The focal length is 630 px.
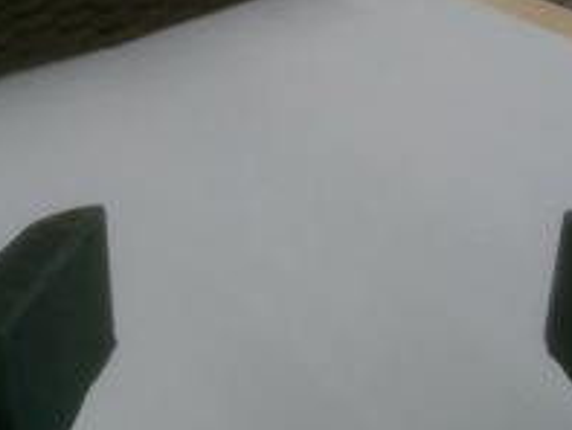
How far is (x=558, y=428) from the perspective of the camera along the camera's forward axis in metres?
0.21

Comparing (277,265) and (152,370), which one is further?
(277,265)

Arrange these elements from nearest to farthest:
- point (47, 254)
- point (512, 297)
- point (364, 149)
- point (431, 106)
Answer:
1. point (47, 254)
2. point (512, 297)
3. point (364, 149)
4. point (431, 106)

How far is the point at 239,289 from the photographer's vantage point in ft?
0.83

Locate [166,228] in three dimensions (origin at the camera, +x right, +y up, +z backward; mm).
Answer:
(-52, -6, -277)

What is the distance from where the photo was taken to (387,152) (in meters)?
0.33

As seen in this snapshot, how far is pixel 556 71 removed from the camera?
399mm

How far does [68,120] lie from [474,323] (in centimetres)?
22.9

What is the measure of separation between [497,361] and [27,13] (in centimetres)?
30.6

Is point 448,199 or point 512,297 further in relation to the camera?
point 448,199

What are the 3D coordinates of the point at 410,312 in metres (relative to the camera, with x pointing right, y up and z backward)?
(0.049, -0.038, -0.249)

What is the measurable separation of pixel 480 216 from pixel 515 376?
0.281 feet

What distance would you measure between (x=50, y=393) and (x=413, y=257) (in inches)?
8.37

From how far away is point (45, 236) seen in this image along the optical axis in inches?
3.37

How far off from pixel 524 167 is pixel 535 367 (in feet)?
0.41

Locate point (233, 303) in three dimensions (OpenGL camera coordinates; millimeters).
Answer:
(-20, -34, -248)

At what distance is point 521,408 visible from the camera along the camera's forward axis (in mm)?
219

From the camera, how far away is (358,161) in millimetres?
320

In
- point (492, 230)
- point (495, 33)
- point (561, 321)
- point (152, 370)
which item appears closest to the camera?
point (561, 321)

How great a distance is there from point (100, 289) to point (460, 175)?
25.2 cm

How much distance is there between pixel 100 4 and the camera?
37.9cm

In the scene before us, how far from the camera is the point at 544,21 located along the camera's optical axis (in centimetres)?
49.2
